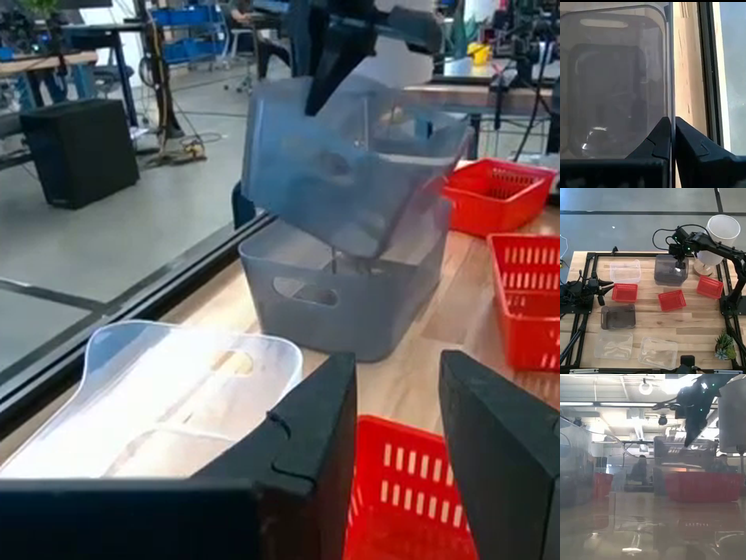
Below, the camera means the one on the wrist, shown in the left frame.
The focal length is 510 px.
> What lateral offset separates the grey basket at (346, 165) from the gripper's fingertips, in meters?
0.018 m left.
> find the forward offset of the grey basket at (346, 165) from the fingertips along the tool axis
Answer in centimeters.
24.9 cm.
